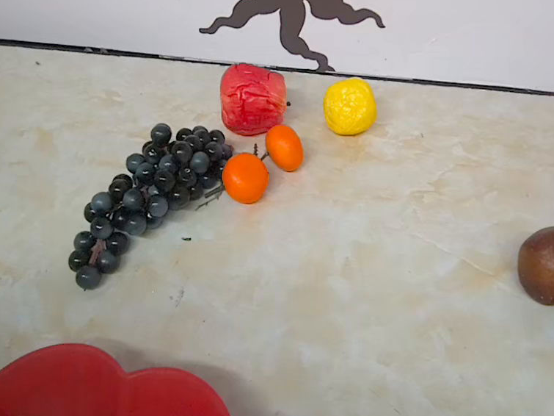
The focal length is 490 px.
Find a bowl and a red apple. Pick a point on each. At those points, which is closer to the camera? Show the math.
Bowl: pixel (66, 392), depth ~ 29.5 cm
Red apple: pixel (252, 89), depth ~ 49.8 cm
Depths: 29.5 < 49.8
Closer to the camera: bowl
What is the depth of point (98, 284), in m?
0.402
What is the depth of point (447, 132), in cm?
52.8
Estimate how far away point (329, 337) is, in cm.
35.5
